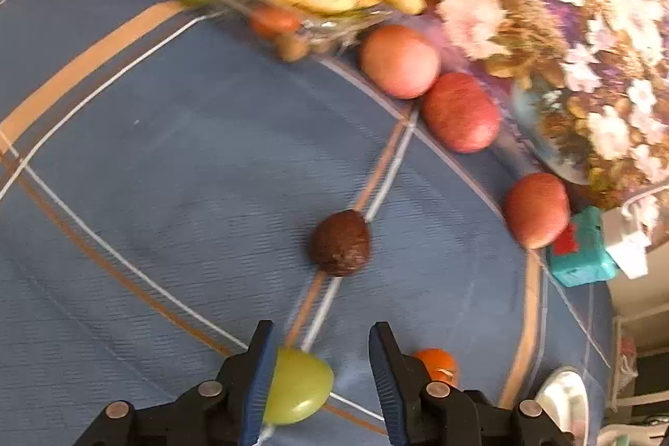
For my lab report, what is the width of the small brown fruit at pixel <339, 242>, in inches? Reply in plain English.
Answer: My estimate is 1.4 inches.
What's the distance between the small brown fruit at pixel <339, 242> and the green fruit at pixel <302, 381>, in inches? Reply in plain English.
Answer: Approximately 2.8 inches.
